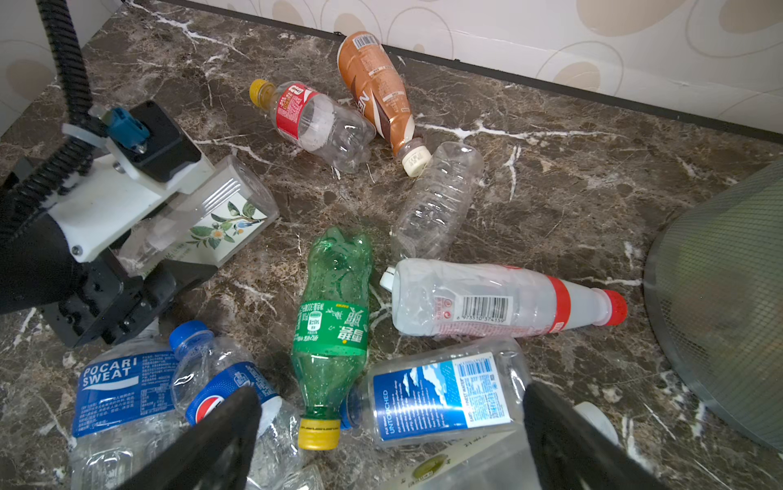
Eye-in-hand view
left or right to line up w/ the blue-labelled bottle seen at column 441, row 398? right
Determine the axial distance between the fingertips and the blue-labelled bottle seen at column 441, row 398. 6.3 centimetres
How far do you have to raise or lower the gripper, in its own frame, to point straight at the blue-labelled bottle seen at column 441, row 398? down by 8.9 centimetres
